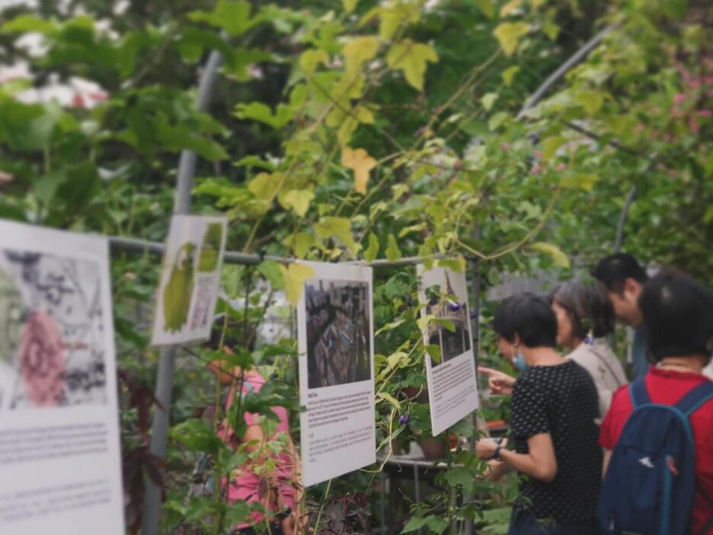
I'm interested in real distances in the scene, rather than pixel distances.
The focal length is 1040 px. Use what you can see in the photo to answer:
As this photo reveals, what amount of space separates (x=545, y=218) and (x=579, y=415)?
2.17 ft

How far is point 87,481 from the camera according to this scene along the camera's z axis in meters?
1.30

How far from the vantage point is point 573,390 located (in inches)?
130

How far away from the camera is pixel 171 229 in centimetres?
150

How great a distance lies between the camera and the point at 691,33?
7.70 meters

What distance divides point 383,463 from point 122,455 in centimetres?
108

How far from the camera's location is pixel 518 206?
3684 mm

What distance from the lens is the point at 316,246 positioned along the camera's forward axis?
2.89 metres

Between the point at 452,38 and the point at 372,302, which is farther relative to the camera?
the point at 452,38

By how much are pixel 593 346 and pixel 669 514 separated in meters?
1.46

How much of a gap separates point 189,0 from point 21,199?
9.70m

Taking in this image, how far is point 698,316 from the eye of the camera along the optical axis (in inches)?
111

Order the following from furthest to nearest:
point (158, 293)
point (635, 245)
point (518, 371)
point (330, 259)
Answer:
point (635, 245) → point (518, 371) → point (330, 259) → point (158, 293)

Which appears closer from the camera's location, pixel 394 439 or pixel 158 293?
pixel 158 293

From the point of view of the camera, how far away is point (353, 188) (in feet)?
10.4

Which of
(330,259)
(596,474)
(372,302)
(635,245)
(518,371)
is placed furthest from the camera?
(635,245)

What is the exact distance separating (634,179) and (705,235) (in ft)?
8.27

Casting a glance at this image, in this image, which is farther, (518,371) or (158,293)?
(518,371)

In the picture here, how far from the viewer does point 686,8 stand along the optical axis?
23.9 feet

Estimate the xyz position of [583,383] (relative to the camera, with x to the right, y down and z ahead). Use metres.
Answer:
(0.74, 0.38, 3.38)

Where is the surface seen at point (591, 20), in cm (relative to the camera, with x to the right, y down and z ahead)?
(300, -315, 1319)

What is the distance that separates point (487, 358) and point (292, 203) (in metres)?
2.00

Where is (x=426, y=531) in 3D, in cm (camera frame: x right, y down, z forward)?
(23, 87, 342)
